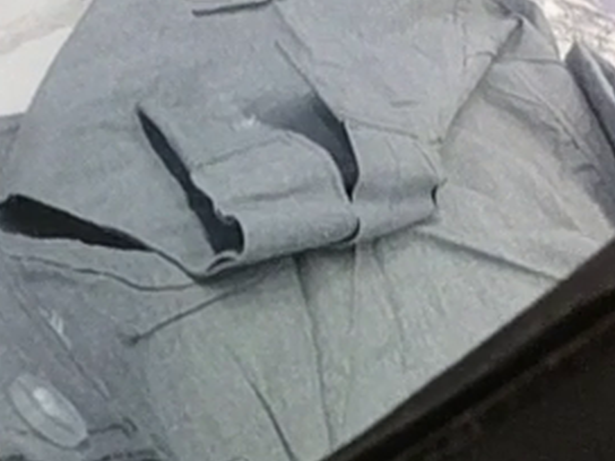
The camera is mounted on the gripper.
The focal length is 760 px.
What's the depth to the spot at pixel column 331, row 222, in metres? 0.288 m
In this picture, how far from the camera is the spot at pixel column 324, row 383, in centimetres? 27.1 cm
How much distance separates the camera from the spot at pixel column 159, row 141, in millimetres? 299 mm
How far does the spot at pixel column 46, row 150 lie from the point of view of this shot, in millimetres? 275 mm
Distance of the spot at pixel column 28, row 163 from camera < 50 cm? yes
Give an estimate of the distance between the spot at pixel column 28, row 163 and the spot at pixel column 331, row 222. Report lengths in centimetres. 11.5 cm
